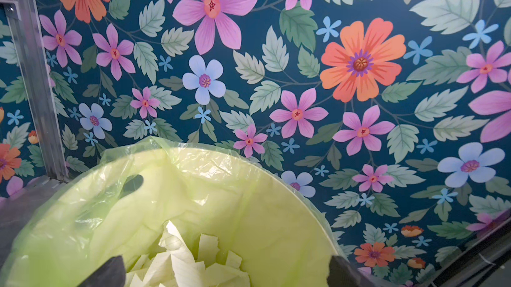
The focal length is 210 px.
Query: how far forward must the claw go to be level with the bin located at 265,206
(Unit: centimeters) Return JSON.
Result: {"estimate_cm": 15.1}
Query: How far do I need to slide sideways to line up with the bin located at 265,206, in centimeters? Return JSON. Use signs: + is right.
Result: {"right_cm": 4.6}
